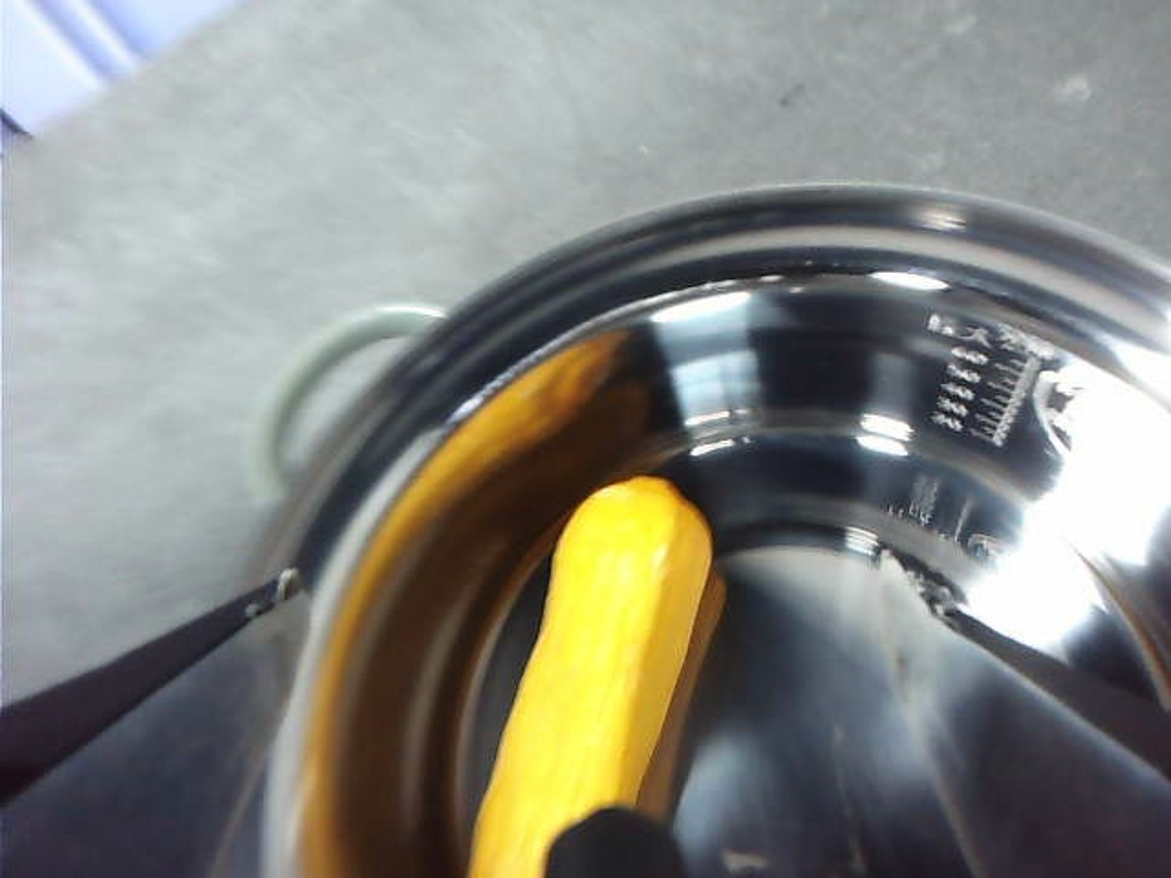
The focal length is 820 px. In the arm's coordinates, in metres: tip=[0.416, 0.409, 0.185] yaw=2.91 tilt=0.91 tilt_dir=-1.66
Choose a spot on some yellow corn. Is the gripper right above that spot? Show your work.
Yellow corn: at (613, 661)
Where the gripper would land: (658, 715)
Gap right in the image ≈ -0.010 m
Gap up in the image ≈ 0.012 m
Image right, in the arm's axes = (cos(yaw), sin(yaw)) = (cos(2.91), sin(2.91)) = (-0.973, 0.230)
Image up, in the arm's axes = (-sin(yaw), cos(yaw)) = (-0.230, -0.973)
Move = gap right × image right + gap up × image up = -0.010 × (-0.973, 0.230) + 0.012 × (-0.230, -0.973) = (0.007, -0.014) m
Target = tip + move = (0.416, 0.409) + (0.007, -0.014) = (0.423, 0.395) m
Distance to move = √(0.007² + (-0.014)²) = 0.016 m
Lined up (within 0.02 m)? 0.016 < 0.02, so yes
